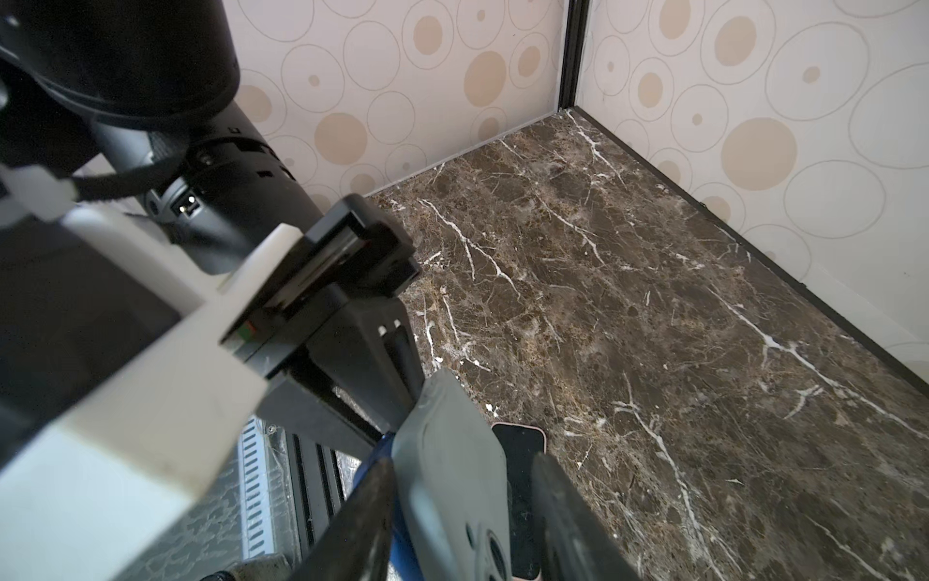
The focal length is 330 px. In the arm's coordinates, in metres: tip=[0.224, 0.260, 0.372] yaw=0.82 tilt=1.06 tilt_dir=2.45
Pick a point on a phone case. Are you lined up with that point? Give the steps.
Phone case: pixel (452, 479)
Spot straight below the gripper: (471, 484)
Offset right in the picture ≈ -0.006 m
Offset up in the picture ≈ 0.000 m
Picture right, in the arm's axes = (cos(yaw), sin(yaw)) = (cos(0.82), sin(0.82)) = (0.682, 0.731)
Picture up, in the arm's axes = (-sin(yaw), cos(yaw)) = (-0.731, 0.682)
Move = offset right × picture right + offset up × picture up = -0.006 × (0.682, 0.731) + 0.000 × (-0.731, 0.682) = (-0.004, -0.004) m
New position = tip + move = (0.224, 0.260) + (-0.004, -0.004) = (0.220, 0.256) m
Length of the move = √((-0.004)² + (-0.004)²) = 0.006 m
Lined up (within 0.02 m)? 0.006 < 0.02, so yes
